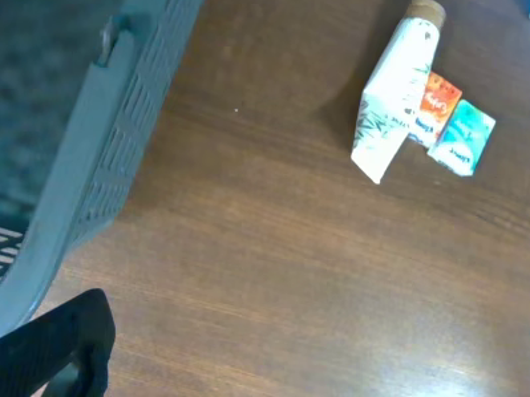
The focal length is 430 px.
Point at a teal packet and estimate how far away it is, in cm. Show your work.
Pixel: (457, 150)
Endpoints: (448, 167), (482, 111)
Size in pixels = sqrt((482 - 448)**2 + (167 - 111)**2) = 66 px
Actual size ~ 7.7 cm
Depth = focal length * actual size / size in pixels = 430 * 7.7 / 66 = 50.2 cm
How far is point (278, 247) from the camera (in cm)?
46.1
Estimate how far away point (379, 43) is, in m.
0.518
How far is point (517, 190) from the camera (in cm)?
53.0
